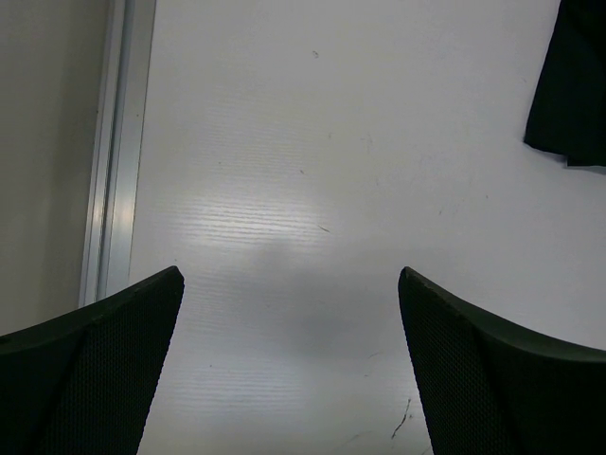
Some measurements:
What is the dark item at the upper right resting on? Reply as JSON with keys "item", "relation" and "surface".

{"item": "dark item", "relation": "on", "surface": "pale flat surface"}

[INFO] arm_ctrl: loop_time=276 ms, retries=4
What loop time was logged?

276 ms

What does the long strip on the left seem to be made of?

It seems to be made of metal.

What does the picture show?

A scuffed, pale flat surface seen from above, with two dark gripper fingers at the bottom, a metallic strip on the left and a dark item at the upper right.

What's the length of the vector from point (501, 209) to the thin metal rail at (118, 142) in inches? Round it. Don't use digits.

Fifteen inches.

